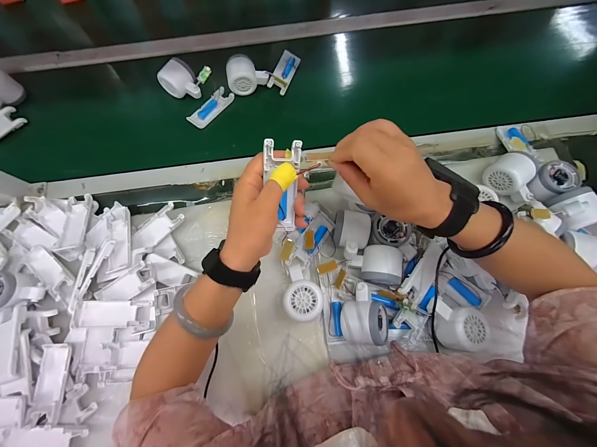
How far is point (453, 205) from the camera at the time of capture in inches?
10.39

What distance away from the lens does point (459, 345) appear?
1.133 feet

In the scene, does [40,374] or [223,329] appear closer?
[223,329]

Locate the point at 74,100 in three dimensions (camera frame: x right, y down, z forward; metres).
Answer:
(-0.502, -0.276, 0.583)

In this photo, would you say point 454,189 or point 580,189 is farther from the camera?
point 580,189

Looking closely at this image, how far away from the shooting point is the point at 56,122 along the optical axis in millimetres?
566

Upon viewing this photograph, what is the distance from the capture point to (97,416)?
1.240 feet

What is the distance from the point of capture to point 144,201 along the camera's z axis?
47.5 centimetres

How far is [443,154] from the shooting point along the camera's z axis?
1.582 feet

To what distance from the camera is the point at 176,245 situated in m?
0.45

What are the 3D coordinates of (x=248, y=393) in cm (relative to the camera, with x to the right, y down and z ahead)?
(-7.1, 24.0, 36.6)

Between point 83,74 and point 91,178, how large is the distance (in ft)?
0.92

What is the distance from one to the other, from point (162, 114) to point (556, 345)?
71.8 centimetres

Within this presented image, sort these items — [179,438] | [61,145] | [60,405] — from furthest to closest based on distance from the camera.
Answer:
[61,145], [60,405], [179,438]

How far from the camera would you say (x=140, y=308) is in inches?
15.70

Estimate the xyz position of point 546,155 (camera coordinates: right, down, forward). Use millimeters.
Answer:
(467, -129, 490)

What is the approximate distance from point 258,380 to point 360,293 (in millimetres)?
193

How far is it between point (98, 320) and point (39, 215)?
231 millimetres

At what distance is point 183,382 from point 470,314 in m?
0.37

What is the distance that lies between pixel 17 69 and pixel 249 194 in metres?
0.71

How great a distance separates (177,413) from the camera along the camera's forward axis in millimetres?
258

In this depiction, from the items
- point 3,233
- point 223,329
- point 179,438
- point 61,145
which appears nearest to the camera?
point 179,438

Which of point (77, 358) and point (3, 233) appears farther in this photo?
point (3, 233)
